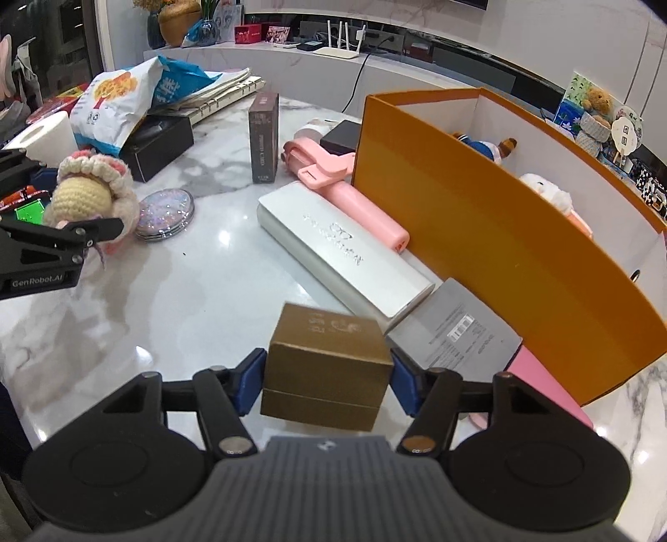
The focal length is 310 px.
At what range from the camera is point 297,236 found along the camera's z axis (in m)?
0.235

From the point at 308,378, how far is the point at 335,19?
1712 millimetres

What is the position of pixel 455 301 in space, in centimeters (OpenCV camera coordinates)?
(9.5, 1.6, 22.2)

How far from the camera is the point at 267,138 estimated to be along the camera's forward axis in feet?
0.910

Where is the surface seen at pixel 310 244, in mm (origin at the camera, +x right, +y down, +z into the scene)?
(-13, -27, 230)

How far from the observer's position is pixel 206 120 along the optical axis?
0.426 meters

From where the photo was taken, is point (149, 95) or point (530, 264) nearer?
point (530, 264)

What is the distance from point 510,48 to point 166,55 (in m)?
2.084

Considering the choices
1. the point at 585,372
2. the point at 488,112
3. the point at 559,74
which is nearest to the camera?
the point at 585,372

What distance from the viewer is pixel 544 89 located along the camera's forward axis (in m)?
0.966

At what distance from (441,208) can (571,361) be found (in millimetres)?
154

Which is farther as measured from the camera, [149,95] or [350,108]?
[350,108]

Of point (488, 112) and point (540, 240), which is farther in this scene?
point (488, 112)

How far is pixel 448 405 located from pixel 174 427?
0.153 meters

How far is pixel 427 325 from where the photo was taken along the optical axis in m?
0.209

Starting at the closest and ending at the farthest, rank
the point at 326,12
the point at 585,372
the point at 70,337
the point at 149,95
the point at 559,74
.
the point at 585,372 < the point at 70,337 < the point at 149,95 < the point at 559,74 < the point at 326,12

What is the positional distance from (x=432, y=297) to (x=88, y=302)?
0.943 feet

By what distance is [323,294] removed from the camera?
0.239m

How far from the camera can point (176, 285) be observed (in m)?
0.234

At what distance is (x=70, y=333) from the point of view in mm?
192

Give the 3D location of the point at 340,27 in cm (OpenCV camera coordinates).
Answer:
(5.6, -122.5, 113.9)

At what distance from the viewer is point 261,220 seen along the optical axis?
0.268 meters

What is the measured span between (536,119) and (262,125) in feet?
1.030
